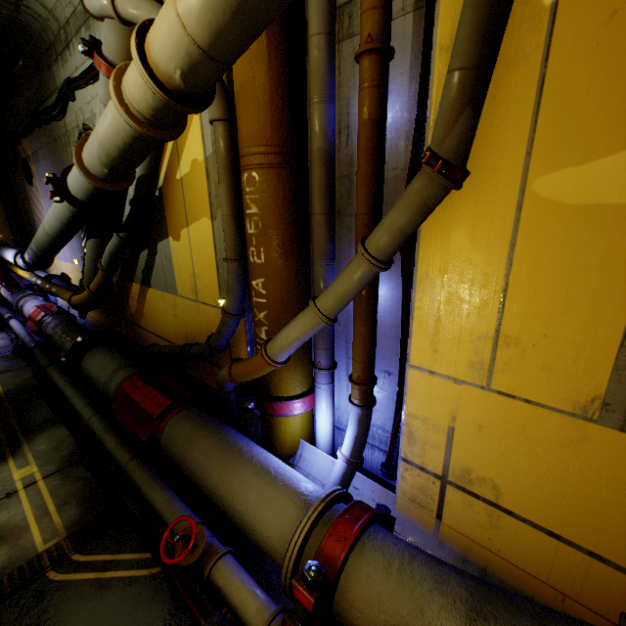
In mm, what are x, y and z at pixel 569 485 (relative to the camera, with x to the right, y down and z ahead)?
(1871, 1258, 2281)

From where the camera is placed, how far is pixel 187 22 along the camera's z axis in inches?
77.2

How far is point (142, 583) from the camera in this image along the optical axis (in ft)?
9.78

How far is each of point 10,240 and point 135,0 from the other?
710 inches

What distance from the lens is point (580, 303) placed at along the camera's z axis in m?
1.99

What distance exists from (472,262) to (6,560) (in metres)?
5.28

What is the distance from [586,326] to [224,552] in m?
3.47

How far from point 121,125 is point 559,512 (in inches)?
192

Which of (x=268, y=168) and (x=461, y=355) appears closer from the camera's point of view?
(x=461, y=355)

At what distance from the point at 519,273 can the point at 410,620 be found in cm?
241

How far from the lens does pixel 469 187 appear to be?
7.31 ft

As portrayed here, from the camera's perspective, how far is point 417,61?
2646mm

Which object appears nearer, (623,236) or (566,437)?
(623,236)

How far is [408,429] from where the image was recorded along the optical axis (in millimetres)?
3078

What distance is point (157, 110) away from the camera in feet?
8.54

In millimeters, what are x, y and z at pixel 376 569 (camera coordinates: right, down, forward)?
(466, 1895, 2311)

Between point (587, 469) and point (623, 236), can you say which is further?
point (587, 469)

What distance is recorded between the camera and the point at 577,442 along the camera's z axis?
2.19 meters

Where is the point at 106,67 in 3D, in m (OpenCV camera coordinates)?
(-2.42, -2.86, 3.66)

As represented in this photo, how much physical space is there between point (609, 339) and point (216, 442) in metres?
3.71

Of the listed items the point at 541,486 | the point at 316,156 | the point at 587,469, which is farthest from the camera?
the point at 316,156

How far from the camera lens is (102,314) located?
888 centimetres

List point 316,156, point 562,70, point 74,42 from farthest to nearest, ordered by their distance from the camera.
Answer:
point 74,42
point 316,156
point 562,70
